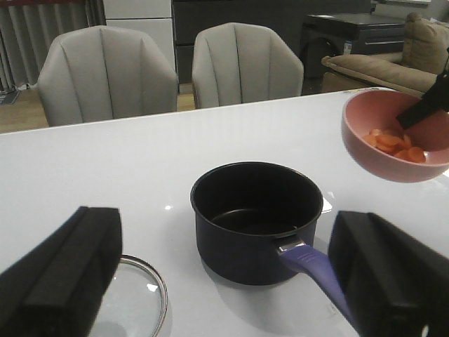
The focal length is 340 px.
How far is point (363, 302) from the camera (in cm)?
8.4
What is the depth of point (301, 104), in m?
1.022
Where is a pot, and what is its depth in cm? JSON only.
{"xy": [257, 210], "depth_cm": 54.2}
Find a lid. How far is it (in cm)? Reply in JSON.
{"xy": [133, 309], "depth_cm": 39.7}
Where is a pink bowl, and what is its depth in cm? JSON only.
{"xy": [372, 109], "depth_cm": 43.0}
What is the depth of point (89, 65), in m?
1.293
